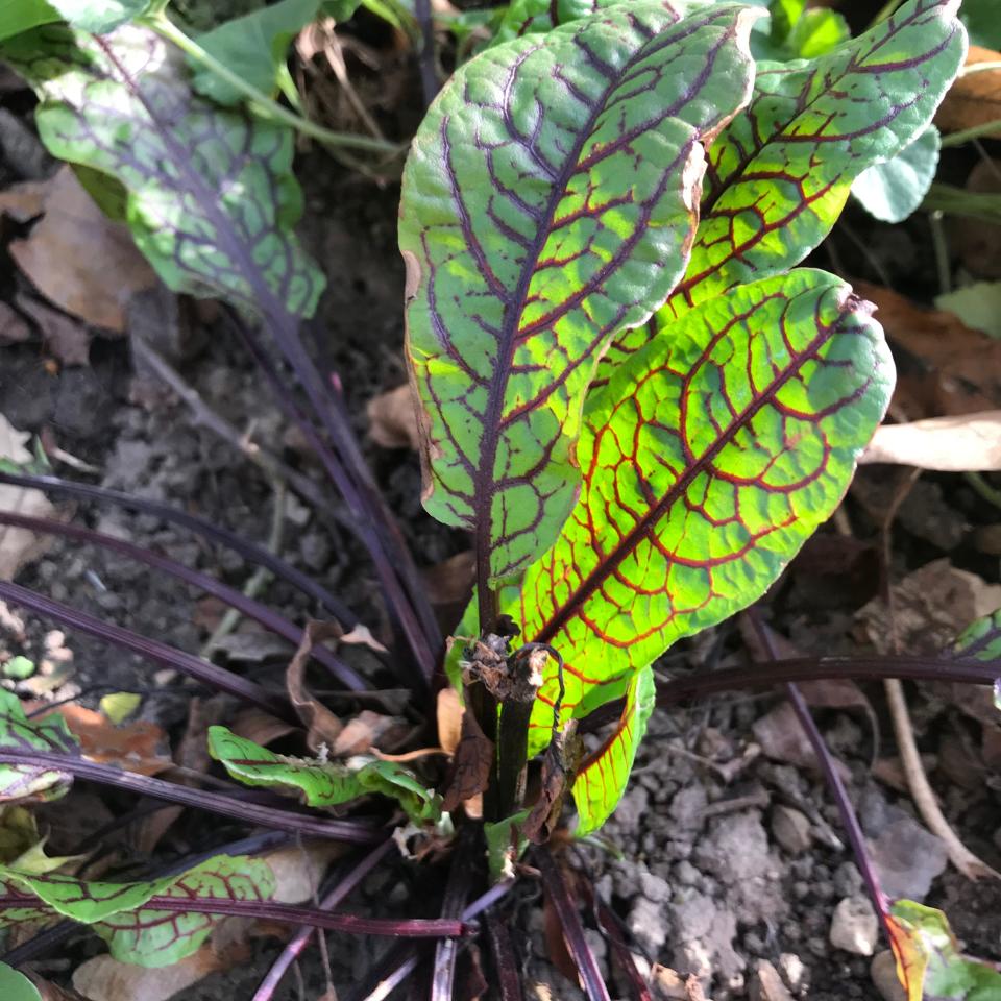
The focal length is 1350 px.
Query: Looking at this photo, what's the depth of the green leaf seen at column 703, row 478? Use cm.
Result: 27.3 centimetres.
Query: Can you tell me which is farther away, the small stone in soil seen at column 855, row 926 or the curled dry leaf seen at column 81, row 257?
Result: The curled dry leaf.
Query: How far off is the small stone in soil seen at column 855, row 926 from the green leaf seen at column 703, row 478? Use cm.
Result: 12.6 centimetres.
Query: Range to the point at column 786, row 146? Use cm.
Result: 28.4 centimetres.
